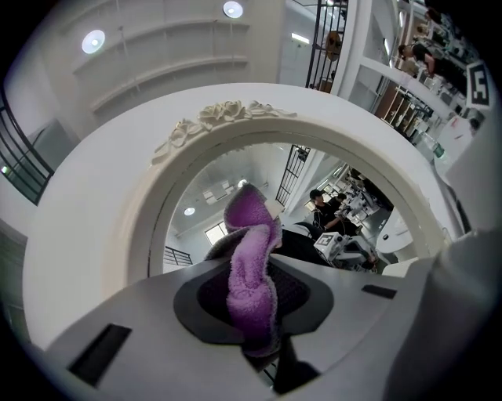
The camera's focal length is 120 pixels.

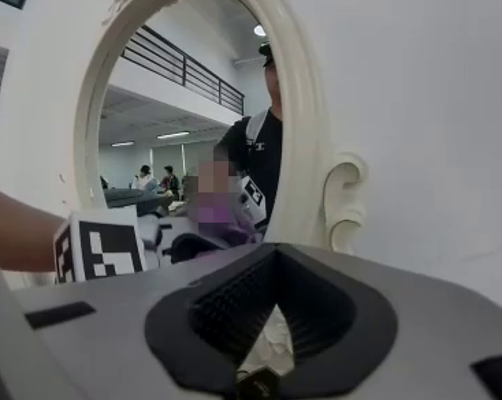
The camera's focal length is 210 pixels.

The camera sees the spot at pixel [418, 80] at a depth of 5.8 inches.
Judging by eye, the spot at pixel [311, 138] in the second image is 7.9 inches from the camera.
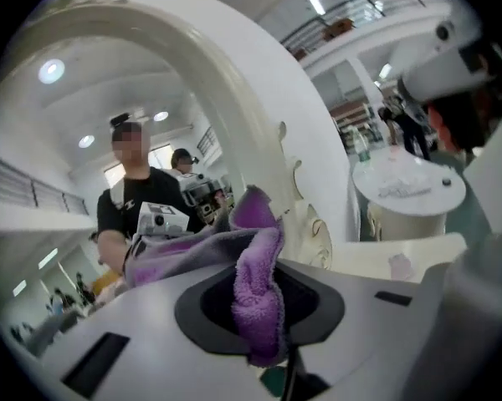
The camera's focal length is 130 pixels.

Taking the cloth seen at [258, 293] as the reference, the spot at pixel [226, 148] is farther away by 3.1 inches.
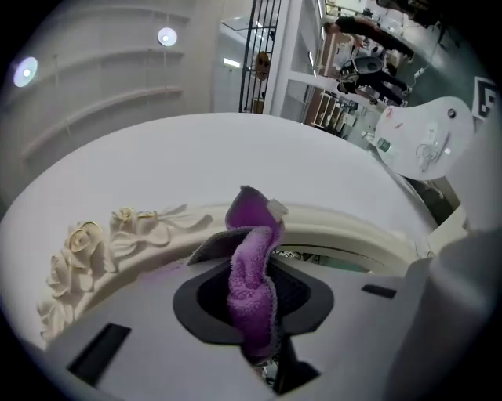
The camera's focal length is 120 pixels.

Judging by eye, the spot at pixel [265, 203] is 4.5 inches from the camera.
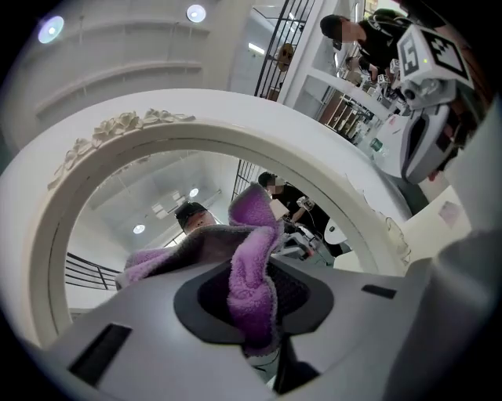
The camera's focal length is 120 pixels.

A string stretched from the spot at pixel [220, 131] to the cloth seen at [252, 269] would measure 9.6 inches.
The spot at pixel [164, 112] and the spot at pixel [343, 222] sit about 17.0 inches from each other.
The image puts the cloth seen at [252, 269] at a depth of 2.9 inches.
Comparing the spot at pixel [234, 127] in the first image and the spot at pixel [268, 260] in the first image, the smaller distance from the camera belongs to the spot at pixel [268, 260] in the first image.
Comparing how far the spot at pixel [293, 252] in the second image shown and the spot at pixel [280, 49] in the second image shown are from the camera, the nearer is the spot at pixel [293, 252] in the second image shown.
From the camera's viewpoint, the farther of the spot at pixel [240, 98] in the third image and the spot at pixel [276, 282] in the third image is the spot at pixel [240, 98] in the third image.
